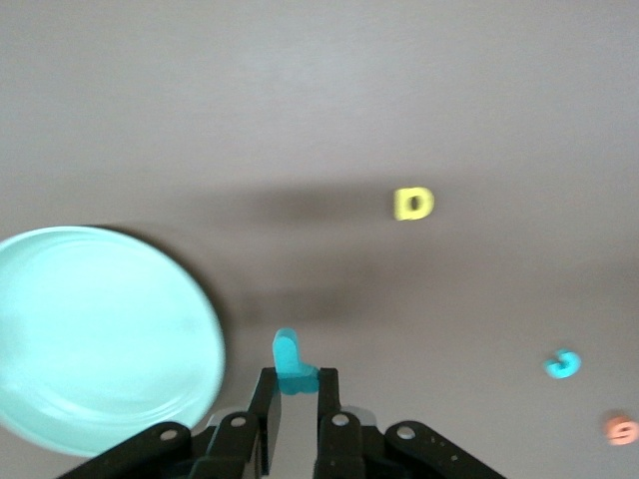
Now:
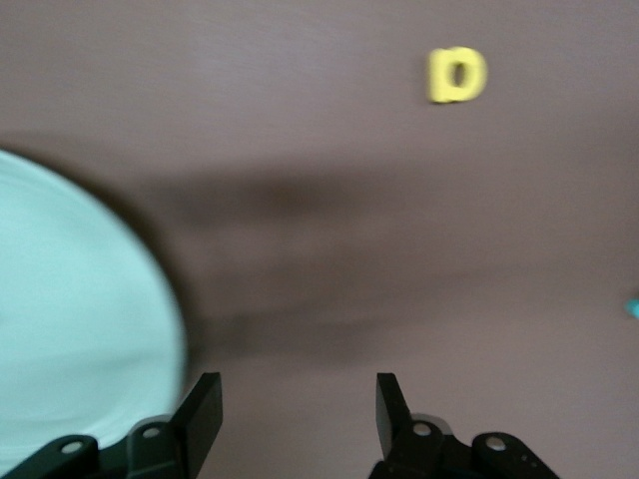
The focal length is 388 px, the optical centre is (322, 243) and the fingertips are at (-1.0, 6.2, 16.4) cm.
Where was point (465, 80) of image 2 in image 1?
[418, 207]
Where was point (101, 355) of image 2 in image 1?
[168, 356]
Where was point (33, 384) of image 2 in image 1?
[124, 372]
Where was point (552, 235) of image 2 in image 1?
[483, 307]
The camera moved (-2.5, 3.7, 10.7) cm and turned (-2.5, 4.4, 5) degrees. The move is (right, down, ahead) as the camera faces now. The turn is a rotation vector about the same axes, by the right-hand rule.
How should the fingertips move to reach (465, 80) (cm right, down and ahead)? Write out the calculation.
Match in image 1: (418, 207)
Lens distortion: small
Corrected for the turn = (418, 207) rotated by (2.5, -4.4, -5) degrees = (383, 184)
Parallax in y = 184 - 80 = 104 px
Pixels from centre = 184 - 243 = -59 px
Depth = (focal length * move down - pixels from centre * move ahead) / parallax = (388 * 3.7 - (-59) * 10.7) / 104 = (1435.6 - (-631.3)) / 104 = 2066.9 / 104 = 19.9 cm
Right of the camera = (x - centre x) * depth / focal length = (465 - 322) * 19.9 / 388 = 7.3 cm
Down from the camera = (y - centre y) * depth / focal length = (80 - 243) * 19.9 / 388 = -8.4 cm
From the fingertips = (right, down, depth) - fingertips = (7.3, -8.4, 19.9) - (-1.0, 6.2, 16.4) = (8.3, -14.6, 3.5) cm
Between the fingers? no
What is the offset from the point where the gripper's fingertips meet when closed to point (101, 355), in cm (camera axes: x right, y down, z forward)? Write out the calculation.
Match in image 1: (168, 356)
Lens distortion: small
Corrected for the turn = (168, 356) rotated by (2.5, -4.4, -5) degrees = (145, 356)
Parallax in x = 145 - 101 = 44 px
Pixels from centre = 145 - 322 = -177 px
Depth = (focal length * move right - pixels from centre * move ahead) / parallax = (388 * (-2.5) - (-177) * 10.7) / 44 = (-970 - (-1893.9)) / 44 = 923.9 / 44 = 21.0 cm
Right of the camera = (x - centre x) * depth / focal length = (101 - 322) * 21.0 / 388 = -12.0 cm
Down from the camera = (y - centre y) * depth / focal length = (355 - 243) * 21.0 / 388 = 6.1 cm
From the fingertips = (right, down, depth) - fingertips = (-12.0, 6.1, 21.0) - (-1.0, 6.2, 16.4) = (-11.0, -0.1, 4.6) cm
Between the fingers? no
